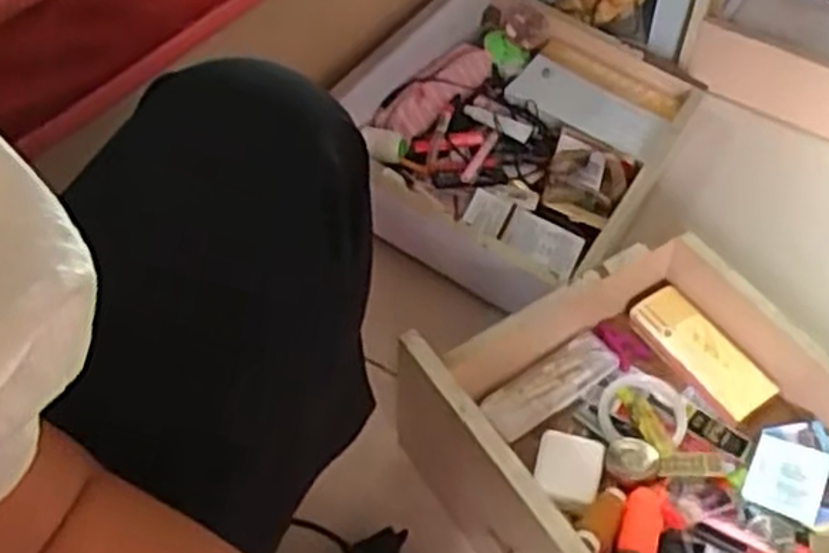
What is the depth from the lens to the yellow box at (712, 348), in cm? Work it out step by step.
Edges: (643, 296), (760, 411)
Physical span parallel to the image plane ≈ 15.2 cm
Span in pixels = √((760 - 643)² + (411 - 296)²) = 164 px
Focal length ≈ 910 px
Distance from the camera = focal length · physical span / span in pixels = 910 · 15.2 / 164 = 84.3 cm
